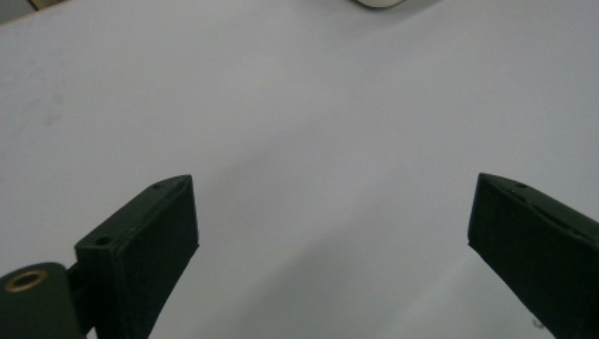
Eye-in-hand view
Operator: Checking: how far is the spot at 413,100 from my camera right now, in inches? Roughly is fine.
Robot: 8
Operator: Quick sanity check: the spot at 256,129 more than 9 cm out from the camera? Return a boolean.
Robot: true
